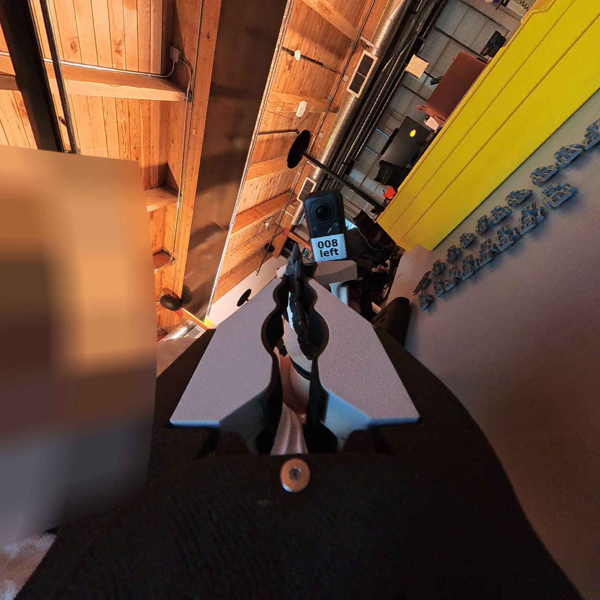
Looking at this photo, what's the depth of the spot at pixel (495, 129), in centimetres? approx. 29.7 centimetres
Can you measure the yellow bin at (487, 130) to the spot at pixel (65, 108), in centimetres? approx. 260.5 centimetres
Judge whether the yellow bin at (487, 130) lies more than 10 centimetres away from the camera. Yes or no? yes
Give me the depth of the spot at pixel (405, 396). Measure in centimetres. approx. 7.0 centimetres
